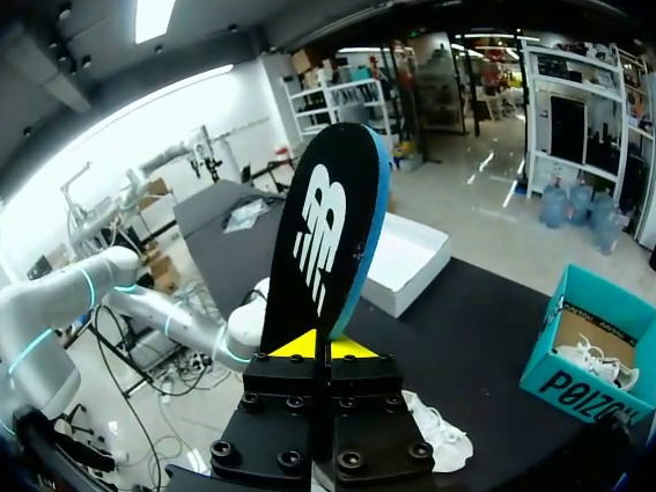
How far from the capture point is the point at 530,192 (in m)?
2.081

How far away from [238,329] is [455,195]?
2780 mm

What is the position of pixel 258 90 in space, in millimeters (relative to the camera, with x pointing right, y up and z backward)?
(-1452, 3262, -4268)

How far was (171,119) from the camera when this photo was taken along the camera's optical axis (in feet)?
11.177

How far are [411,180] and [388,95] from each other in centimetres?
126.7

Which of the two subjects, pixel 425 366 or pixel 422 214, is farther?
pixel 422 214

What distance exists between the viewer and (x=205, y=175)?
12.823ft

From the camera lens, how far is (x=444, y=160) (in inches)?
136.15

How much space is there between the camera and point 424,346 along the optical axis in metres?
0.532

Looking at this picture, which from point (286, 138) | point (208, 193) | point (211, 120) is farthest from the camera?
point (286, 138)

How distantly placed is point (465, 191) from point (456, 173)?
627mm

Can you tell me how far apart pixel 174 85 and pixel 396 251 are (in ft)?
15.327

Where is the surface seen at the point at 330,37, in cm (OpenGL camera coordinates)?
(6.3, 418.2, -360.8)

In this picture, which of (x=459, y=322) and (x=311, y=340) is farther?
(x=459, y=322)

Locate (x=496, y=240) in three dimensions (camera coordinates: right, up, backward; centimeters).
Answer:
(149.0, 4.8, -179.2)

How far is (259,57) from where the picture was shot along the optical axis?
387.7 cm

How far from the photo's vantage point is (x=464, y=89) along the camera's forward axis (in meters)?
4.135

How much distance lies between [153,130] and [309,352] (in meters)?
4.941

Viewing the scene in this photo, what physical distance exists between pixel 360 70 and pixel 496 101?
4186 millimetres

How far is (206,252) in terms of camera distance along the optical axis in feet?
3.984

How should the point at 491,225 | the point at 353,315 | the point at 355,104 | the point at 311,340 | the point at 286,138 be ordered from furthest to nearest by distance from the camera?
the point at 286,138 > the point at 355,104 > the point at 491,225 > the point at 353,315 > the point at 311,340

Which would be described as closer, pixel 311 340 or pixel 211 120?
pixel 311 340

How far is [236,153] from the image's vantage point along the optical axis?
443.6 centimetres
